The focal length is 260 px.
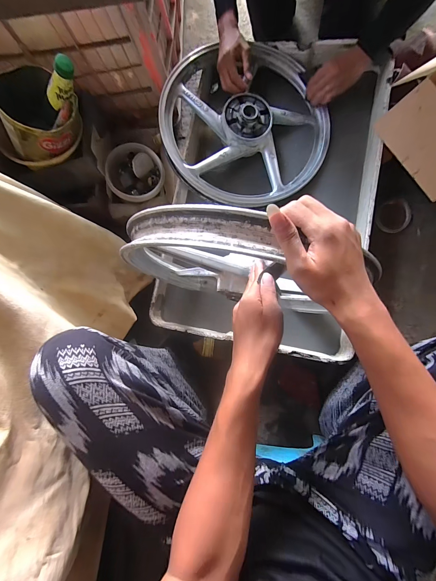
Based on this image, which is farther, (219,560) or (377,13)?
(377,13)

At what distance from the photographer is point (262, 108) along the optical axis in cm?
66.4

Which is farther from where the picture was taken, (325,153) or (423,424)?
(325,153)

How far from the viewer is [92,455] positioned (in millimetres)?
317

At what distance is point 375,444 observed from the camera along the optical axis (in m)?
0.337

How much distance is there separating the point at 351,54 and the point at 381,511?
86.3 centimetres

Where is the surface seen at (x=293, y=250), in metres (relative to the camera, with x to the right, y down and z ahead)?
(0.074, -0.039, 0.256)

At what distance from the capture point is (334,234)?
0.813ft

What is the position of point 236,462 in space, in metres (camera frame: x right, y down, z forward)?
(0.020, 0.192, 0.291)

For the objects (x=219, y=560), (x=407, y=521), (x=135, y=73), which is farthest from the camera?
(x=135, y=73)

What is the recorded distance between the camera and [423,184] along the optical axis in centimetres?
56.3

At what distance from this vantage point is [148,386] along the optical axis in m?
0.370

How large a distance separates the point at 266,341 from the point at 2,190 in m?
0.482

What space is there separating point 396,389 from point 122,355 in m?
0.324

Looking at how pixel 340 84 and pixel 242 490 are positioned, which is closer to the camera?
pixel 242 490

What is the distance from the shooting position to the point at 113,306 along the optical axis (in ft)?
2.000

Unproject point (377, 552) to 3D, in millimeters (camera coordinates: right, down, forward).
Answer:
(197, 324, 323)

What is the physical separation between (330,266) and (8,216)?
1.666ft

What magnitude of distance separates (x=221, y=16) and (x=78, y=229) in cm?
62.9

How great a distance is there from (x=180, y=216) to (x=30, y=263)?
1.192ft

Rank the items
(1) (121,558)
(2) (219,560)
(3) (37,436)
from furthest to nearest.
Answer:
(1) (121,558), (3) (37,436), (2) (219,560)

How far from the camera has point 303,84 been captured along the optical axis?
2.267 ft

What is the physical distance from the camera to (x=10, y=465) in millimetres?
350
